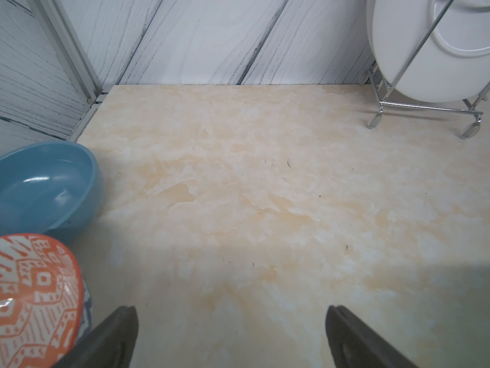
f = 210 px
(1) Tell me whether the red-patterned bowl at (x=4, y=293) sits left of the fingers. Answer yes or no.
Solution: yes
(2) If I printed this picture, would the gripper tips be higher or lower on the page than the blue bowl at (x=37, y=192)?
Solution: lower
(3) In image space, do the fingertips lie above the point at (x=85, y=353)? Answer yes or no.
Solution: yes
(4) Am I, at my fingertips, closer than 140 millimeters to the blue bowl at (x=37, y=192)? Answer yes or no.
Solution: no
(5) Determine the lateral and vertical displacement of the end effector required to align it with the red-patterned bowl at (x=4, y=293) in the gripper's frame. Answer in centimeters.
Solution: left: 15.3 centimeters, down: 3.3 centimeters
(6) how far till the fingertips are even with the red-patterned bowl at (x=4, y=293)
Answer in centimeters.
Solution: around 3.6 centimeters
